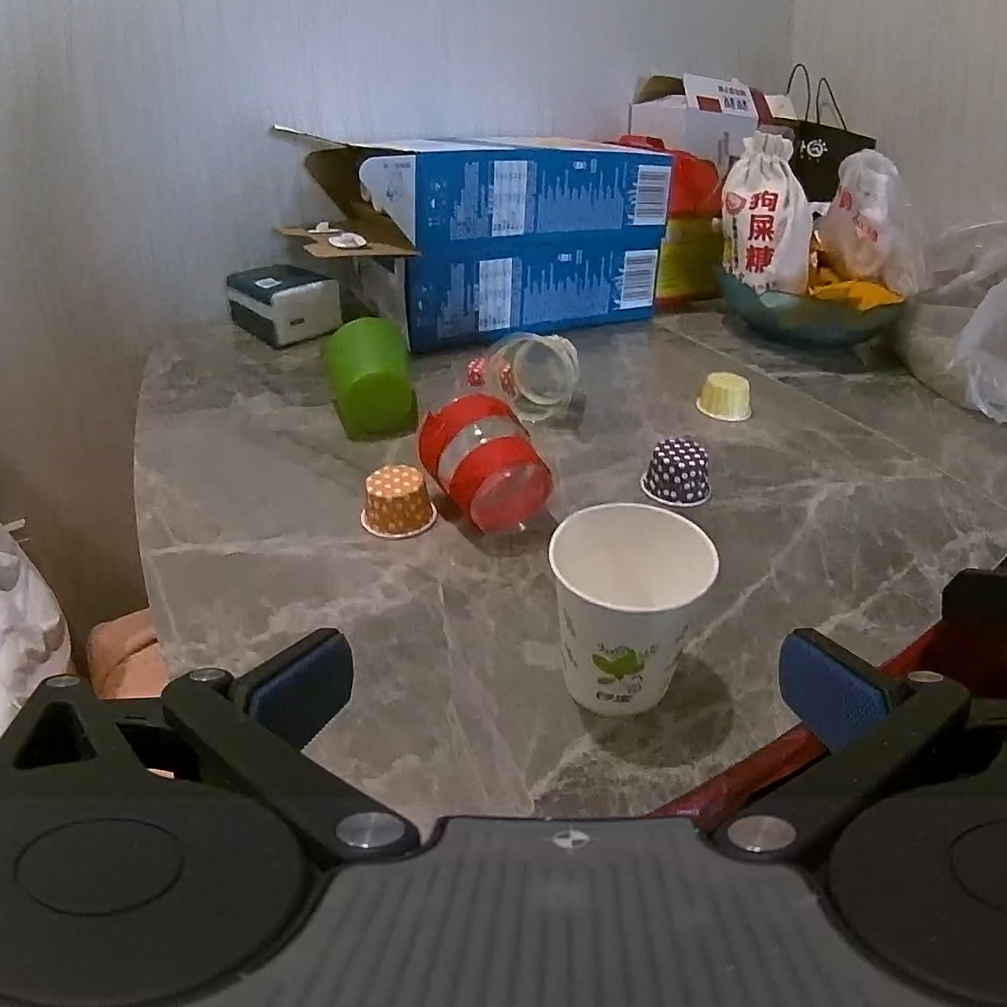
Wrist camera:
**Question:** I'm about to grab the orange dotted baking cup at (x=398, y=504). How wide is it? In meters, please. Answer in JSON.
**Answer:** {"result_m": 0.042}

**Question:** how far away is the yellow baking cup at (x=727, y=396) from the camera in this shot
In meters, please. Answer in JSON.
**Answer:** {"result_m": 0.549}

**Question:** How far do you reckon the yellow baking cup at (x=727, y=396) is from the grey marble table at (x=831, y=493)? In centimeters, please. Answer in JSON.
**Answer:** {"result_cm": 13.2}

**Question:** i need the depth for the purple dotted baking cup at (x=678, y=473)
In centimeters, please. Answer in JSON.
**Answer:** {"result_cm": 43.5}

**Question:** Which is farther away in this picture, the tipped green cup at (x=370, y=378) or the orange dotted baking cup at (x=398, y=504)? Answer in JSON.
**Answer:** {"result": "tipped green cup"}

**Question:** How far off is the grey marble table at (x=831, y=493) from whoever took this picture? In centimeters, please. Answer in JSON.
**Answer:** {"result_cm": 46.5}

